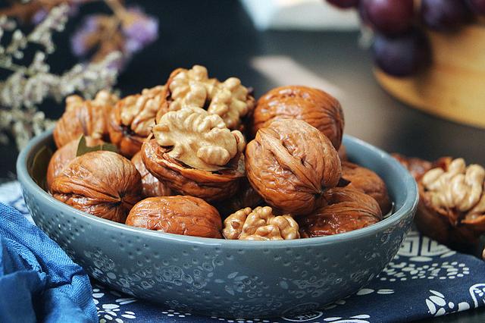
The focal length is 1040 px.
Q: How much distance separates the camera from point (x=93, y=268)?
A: 41.1 centimetres.
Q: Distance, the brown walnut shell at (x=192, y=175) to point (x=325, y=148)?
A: 5.4 centimetres.
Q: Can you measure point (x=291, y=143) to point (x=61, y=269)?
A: 10.3 centimetres.
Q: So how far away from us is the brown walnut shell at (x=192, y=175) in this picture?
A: 41.1 centimetres.
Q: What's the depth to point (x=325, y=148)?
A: 41.2 centimetres.
